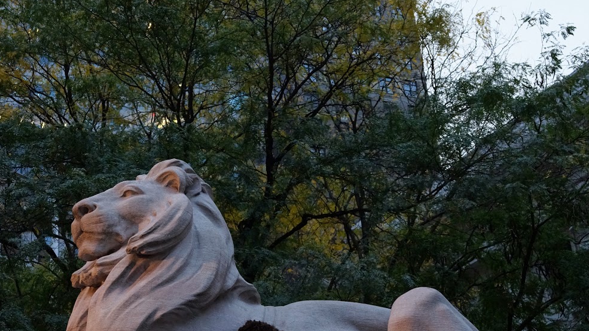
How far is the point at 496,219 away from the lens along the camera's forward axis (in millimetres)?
12675

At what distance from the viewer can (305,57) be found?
49.2ft

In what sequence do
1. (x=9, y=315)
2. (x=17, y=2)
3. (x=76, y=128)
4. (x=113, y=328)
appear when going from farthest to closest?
(x=17, y=2) > (x=76, y=128) > (x=9, y=315) > (x=113, y=328)

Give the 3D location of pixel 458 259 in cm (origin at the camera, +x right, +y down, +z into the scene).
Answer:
(246, 140, 1337)

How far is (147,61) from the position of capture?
1360cm

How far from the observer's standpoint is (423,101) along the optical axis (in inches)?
581

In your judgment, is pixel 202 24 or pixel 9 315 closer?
pixel 9 315

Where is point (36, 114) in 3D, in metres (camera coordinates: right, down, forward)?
(-4.24, -0.84, 14.52)

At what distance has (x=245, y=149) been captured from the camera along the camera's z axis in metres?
13.6

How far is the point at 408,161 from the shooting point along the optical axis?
1292 cm

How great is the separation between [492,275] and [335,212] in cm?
264

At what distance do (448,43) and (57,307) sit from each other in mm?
9266

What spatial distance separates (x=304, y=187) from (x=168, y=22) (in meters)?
3.49

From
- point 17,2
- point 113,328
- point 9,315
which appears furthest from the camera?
point 17,2

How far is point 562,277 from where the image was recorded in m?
12.9

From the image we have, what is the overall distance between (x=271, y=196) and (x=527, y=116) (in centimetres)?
397

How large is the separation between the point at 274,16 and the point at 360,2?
167 cm

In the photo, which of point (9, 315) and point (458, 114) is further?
point (458, 114)

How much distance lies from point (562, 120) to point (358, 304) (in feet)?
29.8

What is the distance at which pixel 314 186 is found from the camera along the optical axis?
47.5ft

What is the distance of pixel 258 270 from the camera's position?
12149 mm

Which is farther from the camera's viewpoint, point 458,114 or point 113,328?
point 458,114

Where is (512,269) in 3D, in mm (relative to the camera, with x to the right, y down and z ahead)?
(3165, 1520, 13026)
